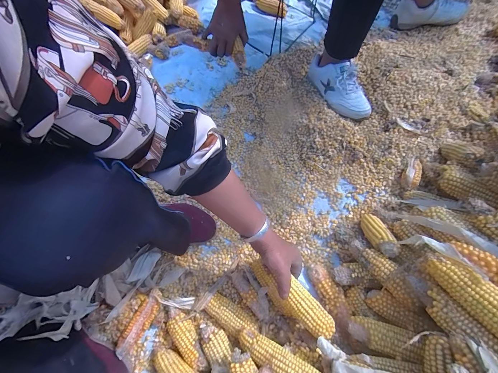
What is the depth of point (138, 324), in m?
0.509
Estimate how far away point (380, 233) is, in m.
0.503
